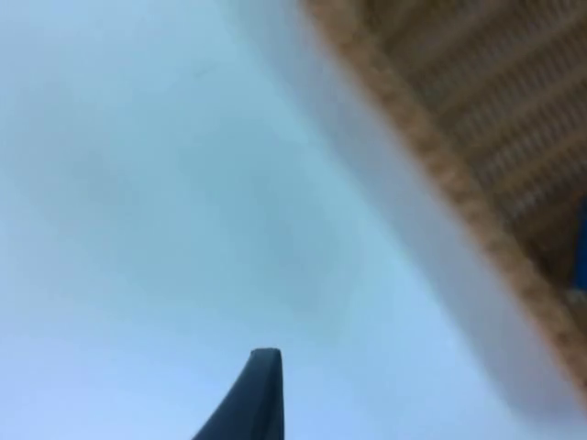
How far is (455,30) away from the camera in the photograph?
274 millimetres

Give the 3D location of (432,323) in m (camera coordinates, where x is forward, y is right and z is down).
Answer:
(0.293, 0.070, 0.048)

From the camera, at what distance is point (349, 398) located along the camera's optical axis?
29.2 cm

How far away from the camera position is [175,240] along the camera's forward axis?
28.3cm

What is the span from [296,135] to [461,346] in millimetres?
139

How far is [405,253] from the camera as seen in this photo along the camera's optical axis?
29.0 centimetres

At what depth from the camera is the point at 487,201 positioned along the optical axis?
0.283 metres

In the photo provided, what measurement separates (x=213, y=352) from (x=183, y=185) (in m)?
0.086

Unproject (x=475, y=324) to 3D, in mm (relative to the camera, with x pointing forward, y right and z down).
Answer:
(294, 93, 49)

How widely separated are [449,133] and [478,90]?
0.081 feet

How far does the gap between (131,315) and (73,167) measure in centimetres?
7.9

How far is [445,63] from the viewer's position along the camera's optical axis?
275mm

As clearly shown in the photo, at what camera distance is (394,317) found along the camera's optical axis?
29.2cm

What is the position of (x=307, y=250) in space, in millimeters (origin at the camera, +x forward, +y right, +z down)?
(287, 5, 11)

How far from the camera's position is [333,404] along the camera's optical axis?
0.292m

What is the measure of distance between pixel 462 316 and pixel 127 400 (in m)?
0.176

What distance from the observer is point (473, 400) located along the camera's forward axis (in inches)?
11.66

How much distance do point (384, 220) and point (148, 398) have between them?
0.493 ft
